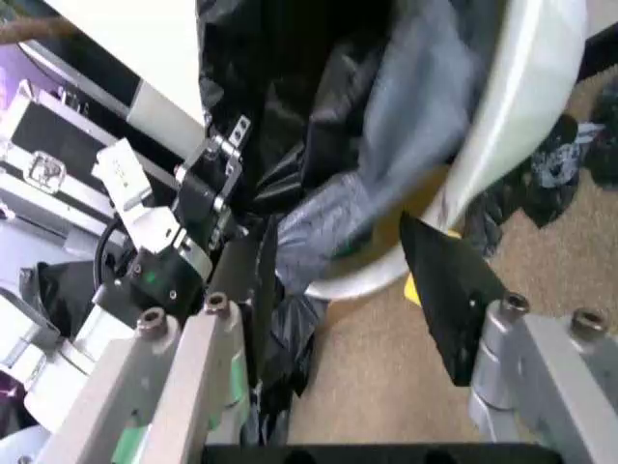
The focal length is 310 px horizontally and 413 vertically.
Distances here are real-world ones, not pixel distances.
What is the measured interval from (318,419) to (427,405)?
240mm

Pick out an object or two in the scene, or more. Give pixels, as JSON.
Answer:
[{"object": "white bin", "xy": [521, 107]}]

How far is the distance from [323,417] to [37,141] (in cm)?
99.3

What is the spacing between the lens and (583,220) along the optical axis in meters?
0.40

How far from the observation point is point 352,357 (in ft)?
2.04

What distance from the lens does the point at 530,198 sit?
1.519ft

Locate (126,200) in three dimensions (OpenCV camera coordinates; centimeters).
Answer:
(-12.8, -1.8, 22.3)

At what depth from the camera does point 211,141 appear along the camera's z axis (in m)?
0.24

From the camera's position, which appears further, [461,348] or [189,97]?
[189,97]

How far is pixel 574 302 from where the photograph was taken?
1.236 feet

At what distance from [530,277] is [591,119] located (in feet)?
0.62

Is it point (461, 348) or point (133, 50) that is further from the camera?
point (133, 50)

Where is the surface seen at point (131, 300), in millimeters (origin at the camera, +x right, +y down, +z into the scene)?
(-121, 34, 217)

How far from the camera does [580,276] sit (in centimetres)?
38.2

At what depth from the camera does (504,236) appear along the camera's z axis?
475mm

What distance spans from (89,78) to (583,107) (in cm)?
142.0

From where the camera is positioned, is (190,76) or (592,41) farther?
(190,76)

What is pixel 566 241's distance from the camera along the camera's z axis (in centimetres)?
40.9
